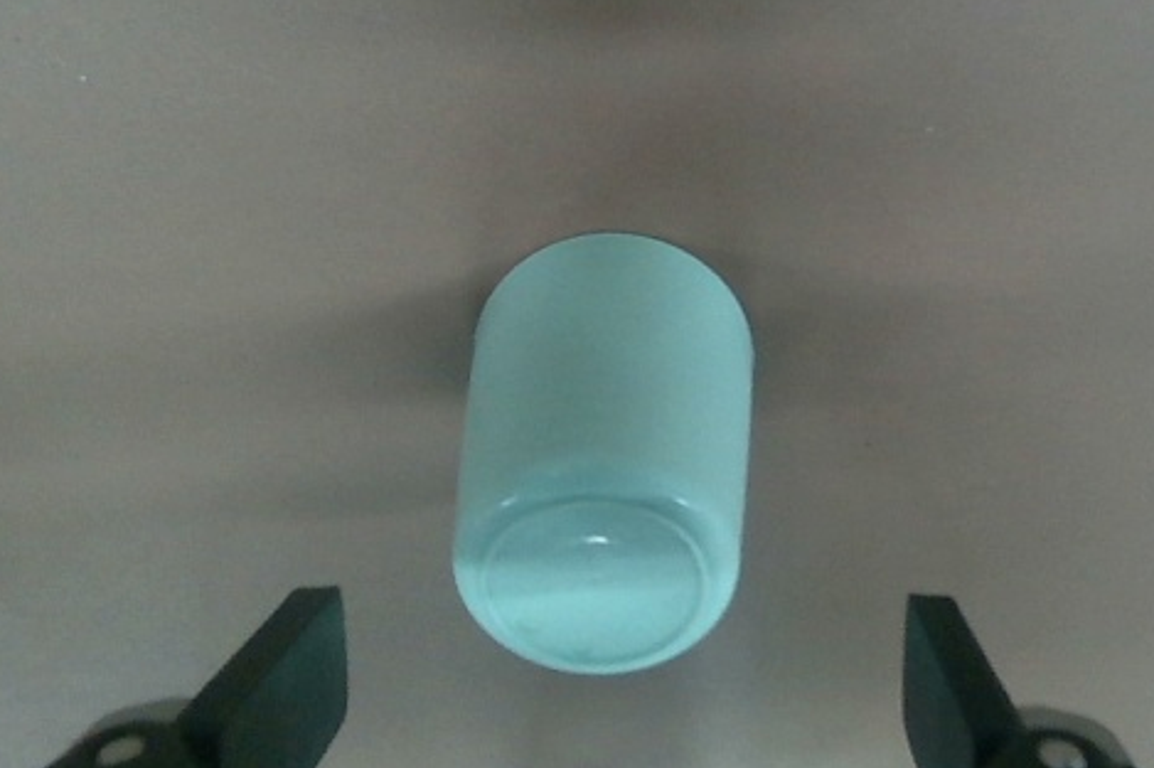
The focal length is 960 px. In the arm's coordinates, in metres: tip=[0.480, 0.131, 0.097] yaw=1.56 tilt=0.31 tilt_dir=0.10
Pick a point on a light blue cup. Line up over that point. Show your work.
Light blue cup: pixel (601, 493)
Spot straight below the gripper: (636, 537)
Gap right in the picture ≈ -0.006 m
Gap up in the picture ≈ 0.010 m
Picture right, in the arm's axes = (cos(yaw), sin(yaw)) = (cos(1.56), sin(1.56)) = (0.011, 1.000)
Picture up, in the arm's axes = (-sin(yaw), cos(yaw)) = (-1.000, 0.011)
Move = gap right · picture right + gap up · picture up = -0.006 · (0.011, 1.000) + 0.010 · (-1.000, 0.011) = (-0.010, -0.006) m
New position = tip + move = (0.480, 0.131) + (-0.010, -0.006) = (0.470, 0.125) m
Length of the move = √((-0.010)² + (-0.006)²) = 0.012 m
Lined up before moving (within 0.02 m)? 0.012 < 0.02, so yes
